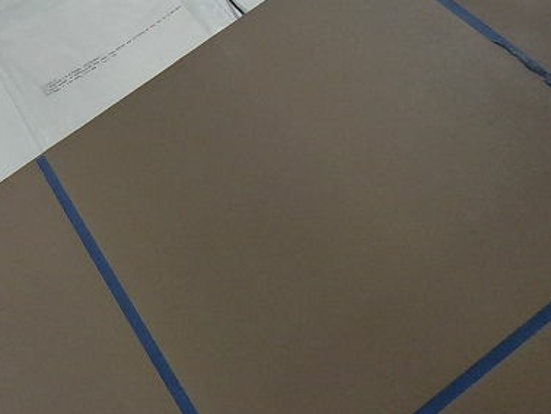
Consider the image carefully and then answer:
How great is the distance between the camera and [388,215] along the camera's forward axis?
56.0cm

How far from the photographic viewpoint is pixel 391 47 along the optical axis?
24.86 inches

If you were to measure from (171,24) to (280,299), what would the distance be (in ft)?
1.46

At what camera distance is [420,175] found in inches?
22.40

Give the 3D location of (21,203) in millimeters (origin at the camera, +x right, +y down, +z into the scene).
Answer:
(-241, -3, 637)

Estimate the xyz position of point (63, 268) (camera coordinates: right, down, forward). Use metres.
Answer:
(-0.187, 0.054, 0.597)

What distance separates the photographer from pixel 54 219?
0.62 m

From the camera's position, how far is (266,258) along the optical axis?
565mm

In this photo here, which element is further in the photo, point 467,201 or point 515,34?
point 515,34

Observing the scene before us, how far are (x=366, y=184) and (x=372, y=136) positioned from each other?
4.8 centimetres

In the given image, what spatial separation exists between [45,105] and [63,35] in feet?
0.36

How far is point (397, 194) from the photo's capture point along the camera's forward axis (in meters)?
0.57

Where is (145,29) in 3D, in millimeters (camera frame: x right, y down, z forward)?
(-166, -225, 847)

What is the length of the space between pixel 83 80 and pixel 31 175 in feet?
0.73

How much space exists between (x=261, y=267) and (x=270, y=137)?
0.12 meters

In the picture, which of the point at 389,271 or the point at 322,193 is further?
the point at 322,193

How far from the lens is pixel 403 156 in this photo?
0.58 m

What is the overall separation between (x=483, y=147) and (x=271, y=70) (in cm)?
21.0

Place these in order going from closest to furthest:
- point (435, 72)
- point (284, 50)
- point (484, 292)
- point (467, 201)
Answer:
1. point (484, 292)
2. point (467, 201)
3. point (435, 72)
4. point (284, 50)

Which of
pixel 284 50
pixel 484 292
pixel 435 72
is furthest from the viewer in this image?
pixel 284 50

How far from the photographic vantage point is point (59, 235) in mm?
613

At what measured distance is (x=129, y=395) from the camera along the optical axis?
537 millimetres
